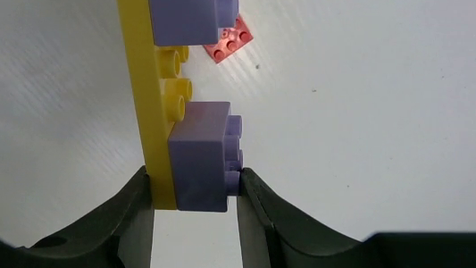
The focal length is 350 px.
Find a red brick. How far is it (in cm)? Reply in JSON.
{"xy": [231, 42], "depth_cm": 18.3}
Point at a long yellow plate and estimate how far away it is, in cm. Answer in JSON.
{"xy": [131, 54], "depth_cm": 10.4}
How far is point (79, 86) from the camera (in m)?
0.185
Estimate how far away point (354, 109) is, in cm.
22.5
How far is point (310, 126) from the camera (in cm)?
22.5
